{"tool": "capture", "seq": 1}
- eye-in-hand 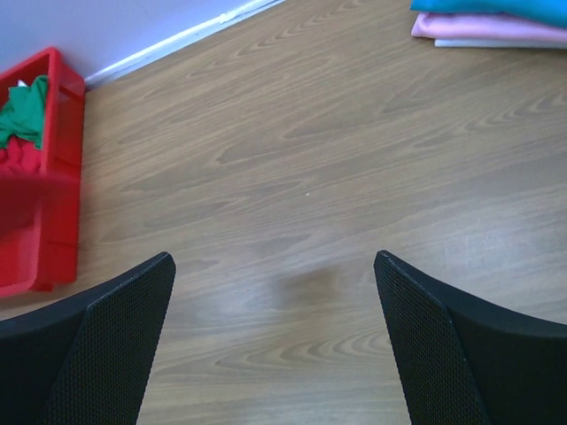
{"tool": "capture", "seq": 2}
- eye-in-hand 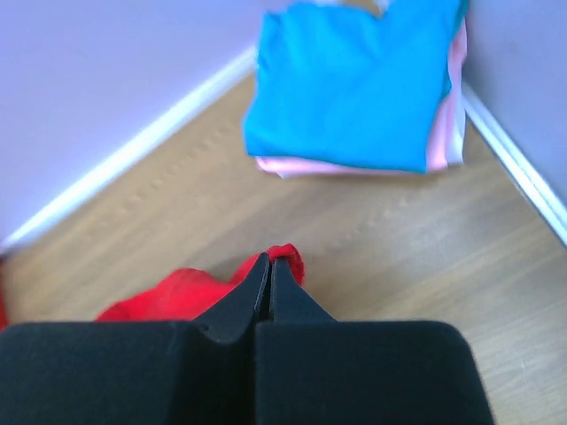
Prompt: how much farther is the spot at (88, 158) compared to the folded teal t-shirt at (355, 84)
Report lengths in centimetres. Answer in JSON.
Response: {"estimate_cm": 21.1}

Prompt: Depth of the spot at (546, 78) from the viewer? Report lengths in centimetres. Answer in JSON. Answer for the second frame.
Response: {"estimate_cm": 30.6}

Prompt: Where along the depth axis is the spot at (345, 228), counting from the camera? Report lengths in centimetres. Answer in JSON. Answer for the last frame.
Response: {"estimate_cm": 44.2}

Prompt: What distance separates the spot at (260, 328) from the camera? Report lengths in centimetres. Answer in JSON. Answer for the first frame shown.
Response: {"estimate_cm": 43.1}

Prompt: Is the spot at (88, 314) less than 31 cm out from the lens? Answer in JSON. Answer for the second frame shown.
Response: {"estimate": false}

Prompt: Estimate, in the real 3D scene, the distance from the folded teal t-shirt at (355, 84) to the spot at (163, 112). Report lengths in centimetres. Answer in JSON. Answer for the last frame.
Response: {"estimate_cm": 34.0}

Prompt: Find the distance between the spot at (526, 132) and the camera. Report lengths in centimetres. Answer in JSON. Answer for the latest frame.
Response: {"estimate_cm": 36.8}

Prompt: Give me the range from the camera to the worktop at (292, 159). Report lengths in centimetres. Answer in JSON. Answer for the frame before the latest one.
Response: {"estimate_cm": 47.0}

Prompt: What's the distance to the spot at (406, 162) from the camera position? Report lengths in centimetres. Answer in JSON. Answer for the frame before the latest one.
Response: {"estimate_cm": 41.1}

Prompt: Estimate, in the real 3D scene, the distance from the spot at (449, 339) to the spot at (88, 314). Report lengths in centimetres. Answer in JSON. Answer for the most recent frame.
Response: {"estimate_cm": 67.6}

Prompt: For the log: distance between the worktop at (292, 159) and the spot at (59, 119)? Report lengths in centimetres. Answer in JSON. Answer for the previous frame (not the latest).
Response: {"estimate_cm": 43.3}

